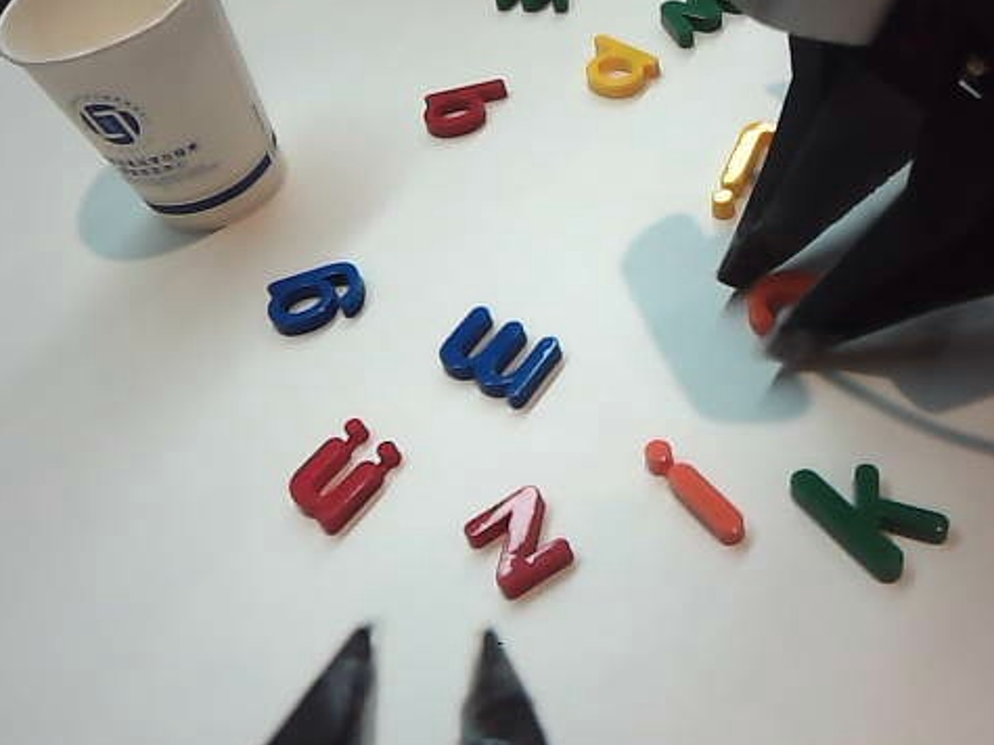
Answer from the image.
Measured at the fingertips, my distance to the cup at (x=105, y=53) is 24.6 centimeters.
